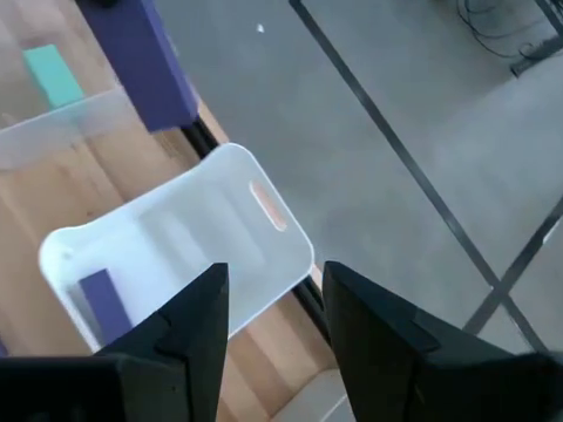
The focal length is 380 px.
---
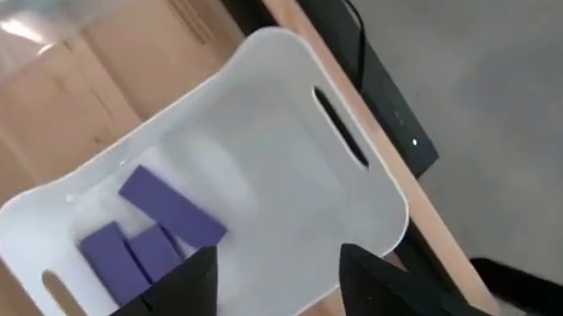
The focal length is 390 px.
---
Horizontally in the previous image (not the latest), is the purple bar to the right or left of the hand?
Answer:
Left.
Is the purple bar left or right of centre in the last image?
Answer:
Left.
